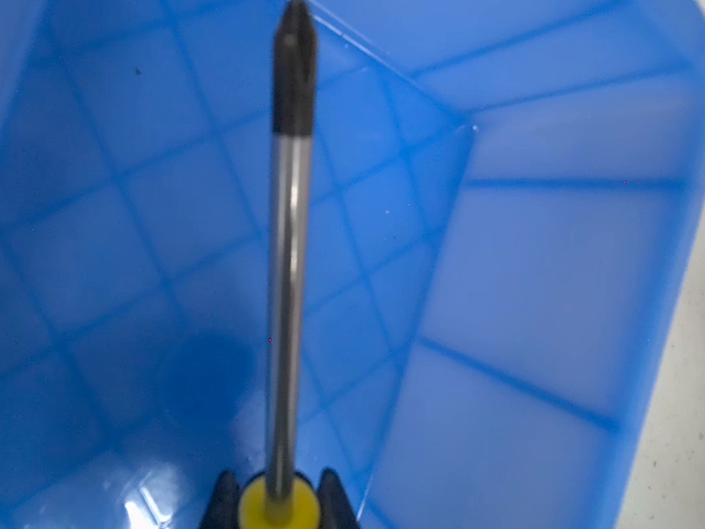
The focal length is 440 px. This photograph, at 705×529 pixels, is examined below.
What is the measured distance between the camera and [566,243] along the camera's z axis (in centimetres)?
11.3

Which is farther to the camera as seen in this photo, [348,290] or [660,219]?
[348,290]

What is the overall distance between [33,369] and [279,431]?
57 mm

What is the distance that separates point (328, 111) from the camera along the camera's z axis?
114 millimetres

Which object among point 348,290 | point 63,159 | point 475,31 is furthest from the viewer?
point 348,290

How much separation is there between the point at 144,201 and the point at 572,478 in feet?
0.340

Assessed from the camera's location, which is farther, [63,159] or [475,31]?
[475,31]

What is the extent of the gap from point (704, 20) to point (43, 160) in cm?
13.0

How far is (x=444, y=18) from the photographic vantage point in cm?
10.0

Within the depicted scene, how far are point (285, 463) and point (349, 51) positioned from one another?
0.093 meters

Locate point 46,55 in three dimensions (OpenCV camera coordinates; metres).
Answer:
(-0.060, -0.039, 0.076)

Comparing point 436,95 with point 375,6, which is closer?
point 375,6

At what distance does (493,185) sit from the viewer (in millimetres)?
132

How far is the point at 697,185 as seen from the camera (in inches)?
3.99

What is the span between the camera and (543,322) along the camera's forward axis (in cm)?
11.3

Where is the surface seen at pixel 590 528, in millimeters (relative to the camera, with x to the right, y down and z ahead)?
(44, 46, 97)

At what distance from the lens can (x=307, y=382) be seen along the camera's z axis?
122mm

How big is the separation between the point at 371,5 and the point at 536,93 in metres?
0.046

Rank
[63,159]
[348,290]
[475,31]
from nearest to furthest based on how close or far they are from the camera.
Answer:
[63,159] → [475,31] → [348,290]

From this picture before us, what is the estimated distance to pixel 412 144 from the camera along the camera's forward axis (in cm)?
13.0

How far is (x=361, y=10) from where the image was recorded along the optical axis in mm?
103

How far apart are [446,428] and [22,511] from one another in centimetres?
10.1

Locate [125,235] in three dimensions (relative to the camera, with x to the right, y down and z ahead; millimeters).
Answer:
(-50, -6, 90)
